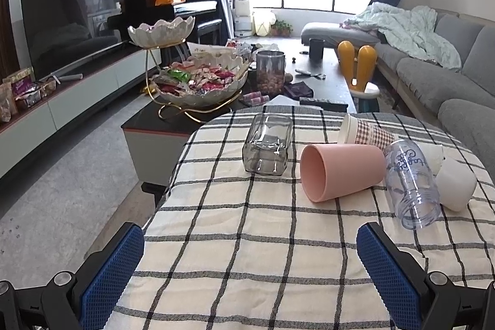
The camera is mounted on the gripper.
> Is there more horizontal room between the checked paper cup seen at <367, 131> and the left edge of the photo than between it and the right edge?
Yes.
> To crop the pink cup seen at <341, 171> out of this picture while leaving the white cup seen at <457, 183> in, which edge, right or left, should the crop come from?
Left.
